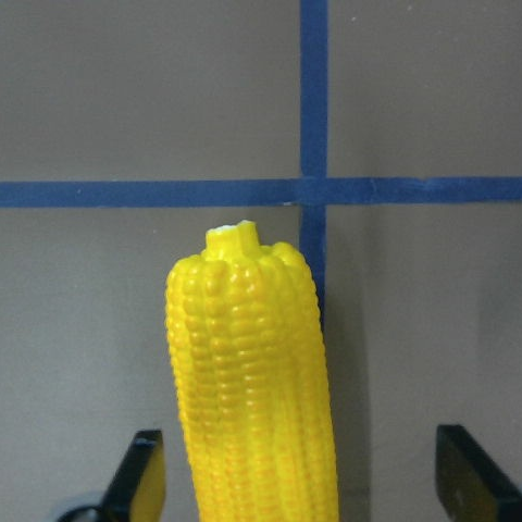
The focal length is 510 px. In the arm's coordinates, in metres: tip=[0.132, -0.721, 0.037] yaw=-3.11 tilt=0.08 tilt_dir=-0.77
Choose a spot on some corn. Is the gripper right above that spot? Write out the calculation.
Corn: at (247, 348)
Going straight down, the gripper lands at: (297, 444)
Offset right in the picture ~ -0.015 m
Offset up in the picture ~ 0.032 m
Picture right, in the arm's axes = (cos(yaw), sin(yaw)) = (cos(-3.11), sin(-3.11)) = (-1.000, -0.032)
Picture up, in the arm's axes = (-sin(yaw), cos(yaw)) = (0.032, -1.000)
Move = offset right * picture right + offset up * picture up = -0.015 * (-1.000, -0.032) + 0.032 * (0.032, -1.000) = (0.016, -0.032) m
Target = tip + move = (0.132, -0.721) + (0.016, -0.032) = (0.148, -0.753) m
Distance to move = sqrt(0.016**2 + (-0.032)**2) = 0.036 m
Lined up (within 0.02 m)? 0.036 >= 0.02, so no
